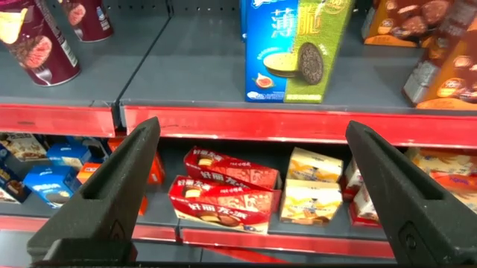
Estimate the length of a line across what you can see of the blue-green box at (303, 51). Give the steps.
Actual size ≈ 9.8 cm
Endpoints: (245, 51), (337, 51)
Apparent size = 337 - 245 = 92 px
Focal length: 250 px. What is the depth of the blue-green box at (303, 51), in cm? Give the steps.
Depth = focal length * actual size / apparent size = 250 * 9.8 / 92 = 26.6 cm
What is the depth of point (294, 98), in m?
0.299
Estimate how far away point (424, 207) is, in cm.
7.3
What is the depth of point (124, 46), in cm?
42.5
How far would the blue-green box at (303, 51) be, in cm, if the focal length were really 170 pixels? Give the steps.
Depth = focal length * actual size / apparent size = 170 * 9.8 / 92 = 18.1 cm
